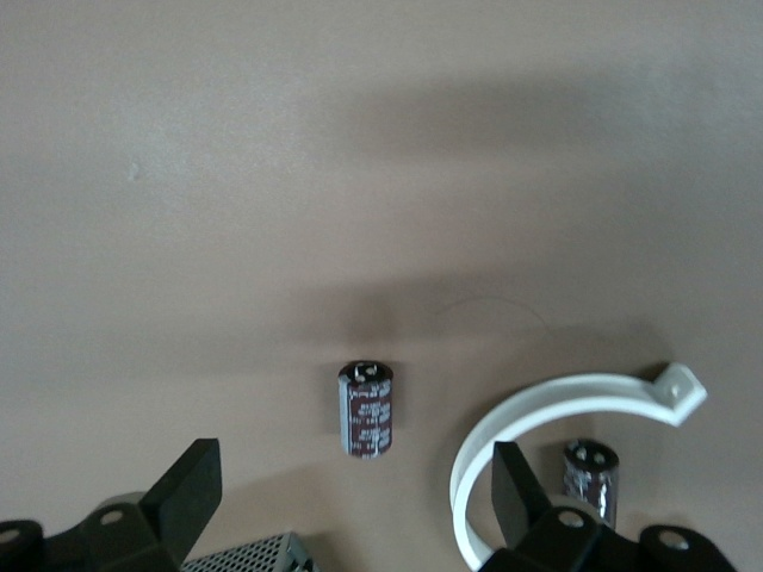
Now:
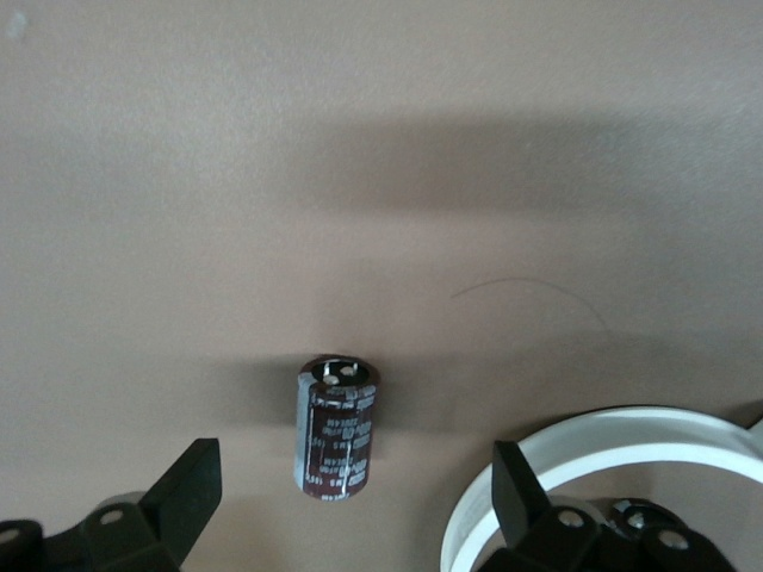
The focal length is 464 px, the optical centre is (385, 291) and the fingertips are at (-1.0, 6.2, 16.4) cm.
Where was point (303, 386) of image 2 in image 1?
[342, 385]
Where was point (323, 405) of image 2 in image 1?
[357, 396]
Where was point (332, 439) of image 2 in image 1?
[365, 417]
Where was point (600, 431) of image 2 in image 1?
[550, 393]
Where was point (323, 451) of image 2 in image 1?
[360, 425]
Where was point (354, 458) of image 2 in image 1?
[381, 428]
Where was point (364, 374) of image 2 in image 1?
[381, 372]
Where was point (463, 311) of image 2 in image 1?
[445, 323]
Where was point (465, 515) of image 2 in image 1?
[462, 461]
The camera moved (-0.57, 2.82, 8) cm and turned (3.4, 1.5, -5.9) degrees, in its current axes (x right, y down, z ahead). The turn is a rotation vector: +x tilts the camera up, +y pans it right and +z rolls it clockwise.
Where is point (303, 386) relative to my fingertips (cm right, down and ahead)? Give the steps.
Match in image 1: (342, 385)
Lens distortion: small
Without the rotation = (342, 385) rotated by (-3.4, -1.5, 5.9) degrees = (318, 409)
Parallax in y = 409 - 386 = 23 px
Pixels from centre = 409 - 291 = 118 px
Depth = (focal length × move down - pixels from centre × move ahead) / parallax = (464 × 2.82 - 118 × 8) / 23 = (1308.48 - 944) / 23 = 364.48 / 23 = 15.8 cm
Right of the camera = (x - centre x) × depth / focal length = (303 - 385) × 15.8 / 464 = -2.8 cm
Down from the camera = (y - centre y) × depth / focal length = (386 - 291) × 15.8 / 464 = 3.2 cm
Offset = (right, down, depth) - fingertips = (-2.8, 3.2, 15.8) - (-1.0, 6.2, 16.4) = (-1.8, -3.0, -0.6) cm
Between the fingers? no
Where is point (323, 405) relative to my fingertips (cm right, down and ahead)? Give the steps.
Match in image 1: (357, 396)
Lens distortion: small
Without the rotation = (357, 396) rotated by (-3.4, -1.5, 5.9) degrees = (332, 421)
Parallax in y = 421 - 405 = 16 px
Pixels from centre = 421 - 291 = 130 px
Depth = (focal length × move down - pixels from centre × move ahead) / parallax = (464 × 2.82 - 130 × 8) / 16 = (1308.48 - 1040) / 16 = 268.48 / 16 = 16.8 cm
Right of the camera = (x - centre x) × depth / focal length = (323 - 385) × 16.8 / 464 = -2.2 cm
Down from the camera = (y - centre y) × depth / focal length = (405 - 291) × 16.8 / 464 = 4.1 cm
Offset = (right, down, depth) - fingertips = (-2.2, 4.1, 16.8) - (-1.0, 6.2, 16.4) = (-1.2, -2.1, 0.4) cm
Between the fingers? no
